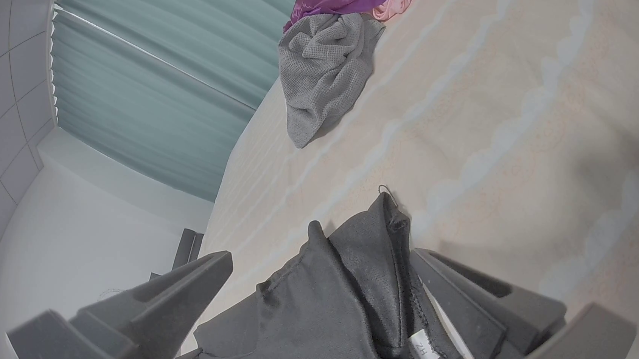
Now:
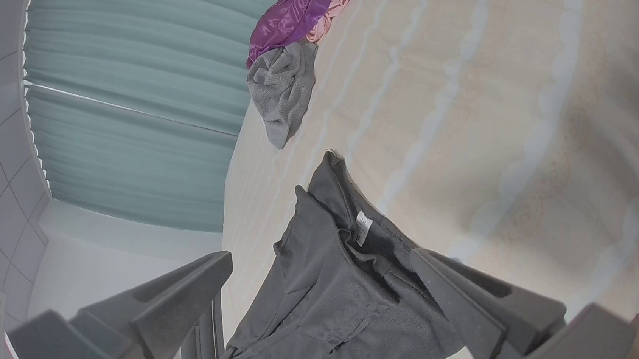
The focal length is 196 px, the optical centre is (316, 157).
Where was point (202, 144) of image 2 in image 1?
[217, 109]
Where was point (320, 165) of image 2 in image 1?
[367, 214]
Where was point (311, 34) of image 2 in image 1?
[380, 10]
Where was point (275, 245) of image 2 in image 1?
[260, 286]
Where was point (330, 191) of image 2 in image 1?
[375, 269]
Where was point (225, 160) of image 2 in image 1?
[236, 131]
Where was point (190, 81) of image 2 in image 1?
[220, 42]
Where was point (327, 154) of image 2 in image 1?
[383, 199]
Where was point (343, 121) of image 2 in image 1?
[424, 149]
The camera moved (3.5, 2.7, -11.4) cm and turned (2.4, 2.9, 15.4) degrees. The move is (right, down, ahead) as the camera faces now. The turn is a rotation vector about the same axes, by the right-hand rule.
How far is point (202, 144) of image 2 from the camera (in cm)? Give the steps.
Same point in image 1: (217, 109)
Lens distortion: too large to triangulate
Estimated depth: about 167.8 cm
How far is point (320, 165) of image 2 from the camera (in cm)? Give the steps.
Same point in image 1: (367, 214)
Lens distortion: small
Without the rotation = (367, 214) rotated by (-2.4, -2.9, -15.4) degrees = (371, 208)
Disparity in x = 371 - 320 = 51 px
Pixels from centre = 371 - 316 = 55 px
Depth = (focal length * move right - pixels from centre * move ahead) / disparity = (196 * 3.5 - 55 * (-11.4)) / 51 = (686 - (-627)) / 51 = 1313 / 51 = 25.7 cm
